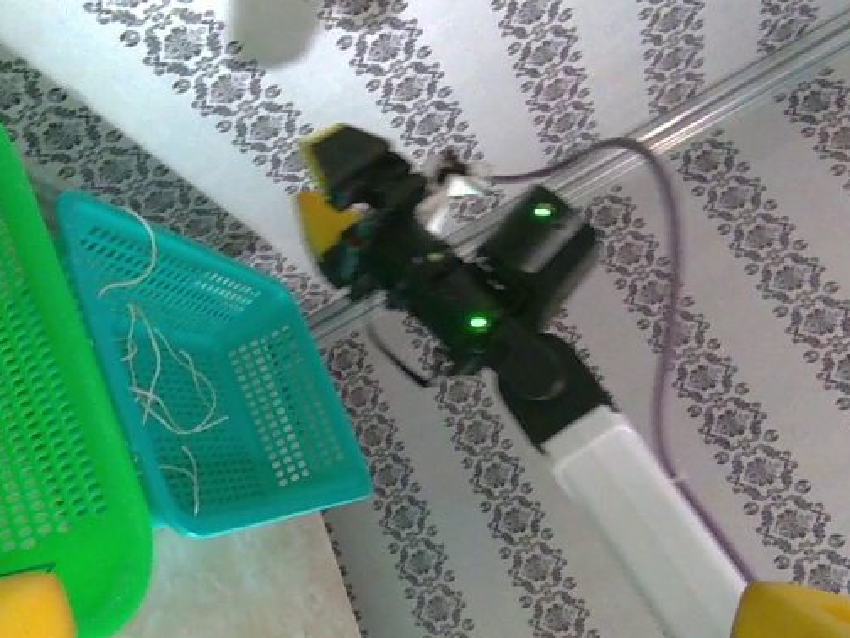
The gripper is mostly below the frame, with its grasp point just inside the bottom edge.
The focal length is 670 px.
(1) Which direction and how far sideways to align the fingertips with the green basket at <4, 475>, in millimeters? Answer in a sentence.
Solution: Seen from the wrist camera, the green basket at <4, 475> is offset from the fingertips by 237 mm left.
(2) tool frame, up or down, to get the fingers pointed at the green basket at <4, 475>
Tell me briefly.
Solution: It's down in the gripper's frame.
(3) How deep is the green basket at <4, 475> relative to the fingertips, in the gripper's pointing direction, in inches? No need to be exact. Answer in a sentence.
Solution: The green basket at <4, 475> lies ahead of the gripper tips, along the gripper axis, by 10 in.
